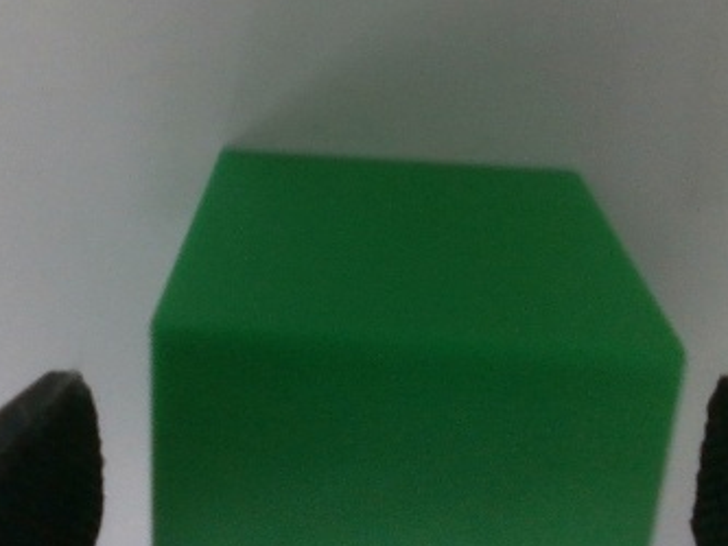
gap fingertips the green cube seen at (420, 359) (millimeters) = 32
